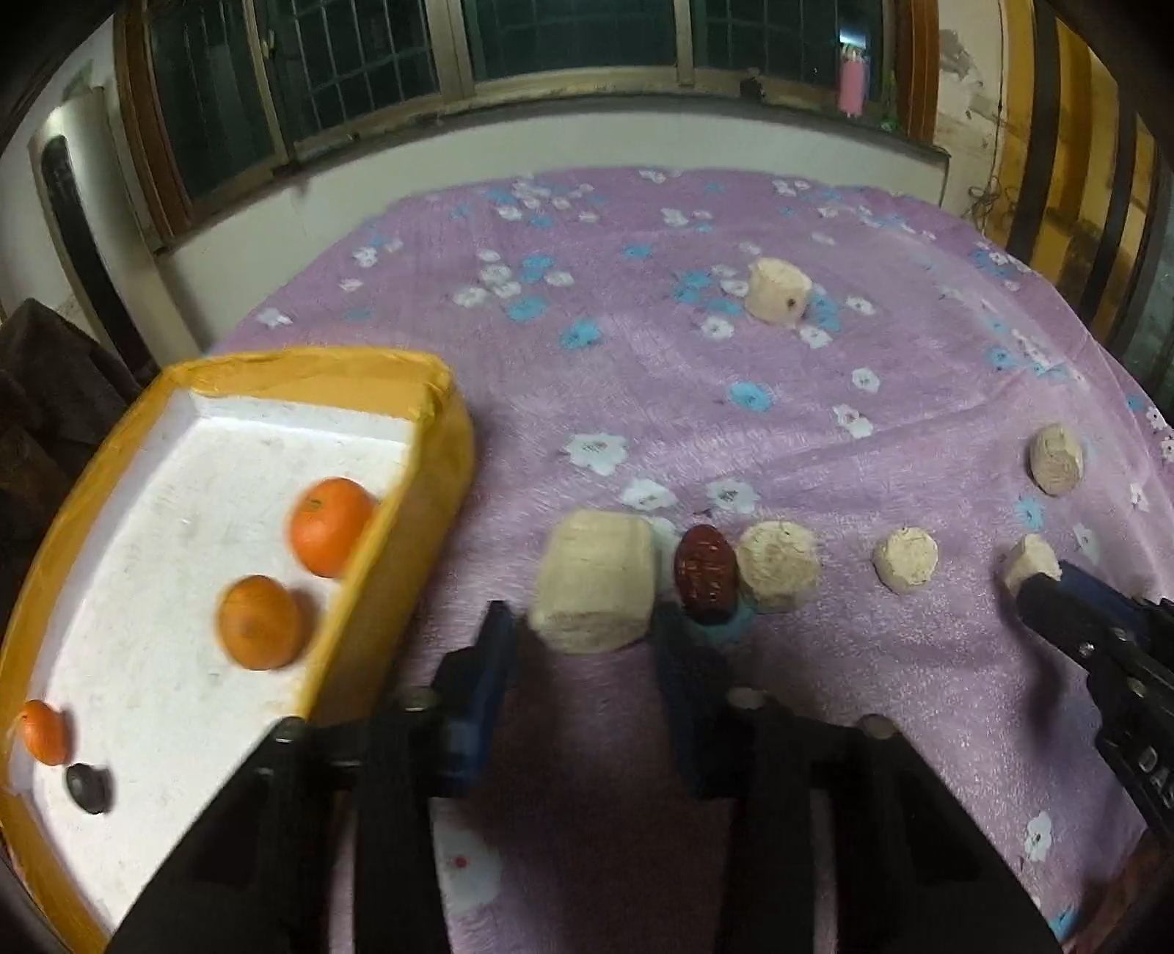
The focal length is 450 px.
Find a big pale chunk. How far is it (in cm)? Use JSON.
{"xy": [595, 584], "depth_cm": 10.8}
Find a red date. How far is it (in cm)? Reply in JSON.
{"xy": [706, 569], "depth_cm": 12.1}
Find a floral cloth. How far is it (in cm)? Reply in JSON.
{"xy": [661, 382], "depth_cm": 19.1}
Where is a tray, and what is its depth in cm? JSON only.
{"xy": [441, 441], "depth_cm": 13.6}
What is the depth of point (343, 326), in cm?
26.2
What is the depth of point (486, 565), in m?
0.14
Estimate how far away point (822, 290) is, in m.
0.24
